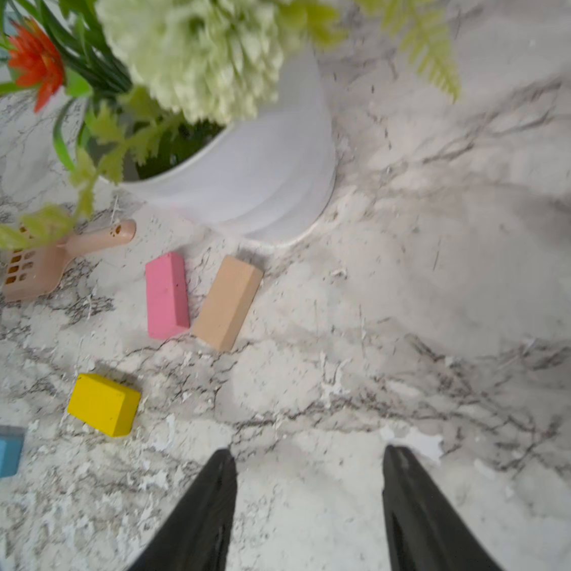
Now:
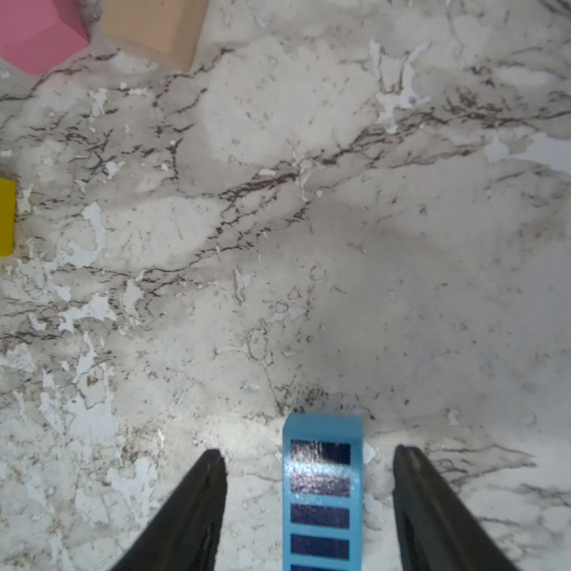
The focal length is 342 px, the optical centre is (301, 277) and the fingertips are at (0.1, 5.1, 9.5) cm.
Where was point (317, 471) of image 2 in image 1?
out of view
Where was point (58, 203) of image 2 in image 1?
[156, 409]
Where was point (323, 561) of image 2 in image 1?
out of view
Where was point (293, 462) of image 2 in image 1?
out of view
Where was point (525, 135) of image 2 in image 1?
[404, 426]
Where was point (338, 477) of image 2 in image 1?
out of view
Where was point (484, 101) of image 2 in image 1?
[380, 399]
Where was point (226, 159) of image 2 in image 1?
[240, 404]
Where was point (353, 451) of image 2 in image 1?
out of view
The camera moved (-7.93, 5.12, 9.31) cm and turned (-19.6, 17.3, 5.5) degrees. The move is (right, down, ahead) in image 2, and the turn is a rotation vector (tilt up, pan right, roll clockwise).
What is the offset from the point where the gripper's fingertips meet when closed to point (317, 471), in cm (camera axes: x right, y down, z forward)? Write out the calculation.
Same point in image 1: out of view, so can't triangulate
Depth ≈ 11.4 cm
Right of the camera ≈ 0.5 cm
Down from the camera ≈ 6.1 cm
Offset = (right, down, depth) − fingertips = (0.5, 6.1, 11.4) − (0.1, 5.1, 9.5) = (0.4, 1.0, 1.9) cm
If I closed now, would that point be between the fingertips? maybe
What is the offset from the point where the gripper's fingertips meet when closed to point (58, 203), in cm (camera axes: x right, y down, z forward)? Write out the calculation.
Same point in image 1: (156, 409)
Lens distortion: small, but non-square pixels can throw off triangulation
Depth ≈ 14.3 cm
Right of the camera ≈ -10.2 cm
Down from the camera ≈ -2.9 cm
Offset = (right, down, depth) − fingertips = (-10.2, -2.9, 14.3) − (0.1, 5.1, 9.5) = (-10.3, -8.0, 4.8) cm
If I closed now, would that point be between the fingertips? no
